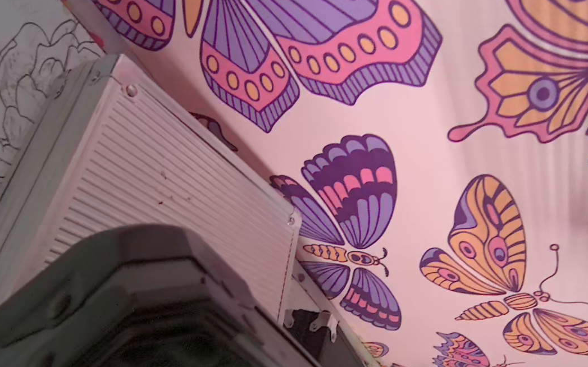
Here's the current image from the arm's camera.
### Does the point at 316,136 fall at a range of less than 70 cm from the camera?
yes

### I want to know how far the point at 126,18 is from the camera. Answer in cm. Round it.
28 cm

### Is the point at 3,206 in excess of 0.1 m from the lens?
yes

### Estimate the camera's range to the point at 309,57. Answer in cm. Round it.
26 cm

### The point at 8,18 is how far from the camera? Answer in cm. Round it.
22 cm

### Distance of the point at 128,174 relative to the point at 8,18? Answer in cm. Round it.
11 cm

